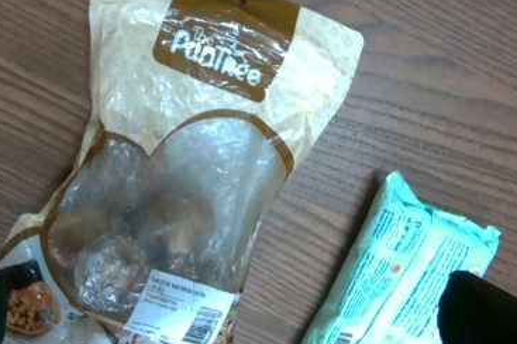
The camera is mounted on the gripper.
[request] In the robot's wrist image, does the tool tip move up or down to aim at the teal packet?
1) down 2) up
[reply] 1
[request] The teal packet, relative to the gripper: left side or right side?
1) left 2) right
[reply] 2
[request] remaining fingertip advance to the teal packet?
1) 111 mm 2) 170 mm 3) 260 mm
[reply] 1
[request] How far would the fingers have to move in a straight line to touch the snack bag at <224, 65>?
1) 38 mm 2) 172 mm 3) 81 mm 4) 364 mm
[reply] 2
